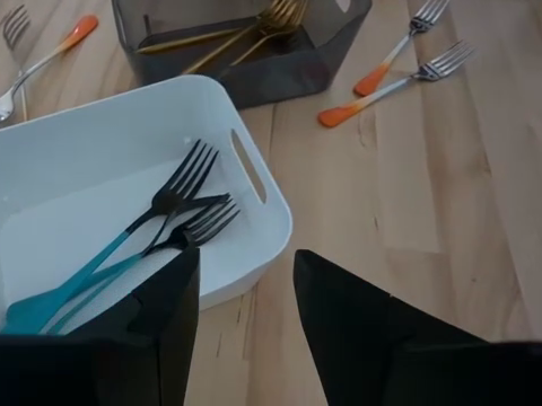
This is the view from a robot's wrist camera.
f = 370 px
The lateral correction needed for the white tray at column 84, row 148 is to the left.
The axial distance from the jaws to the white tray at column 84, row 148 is sixteen centimetres.
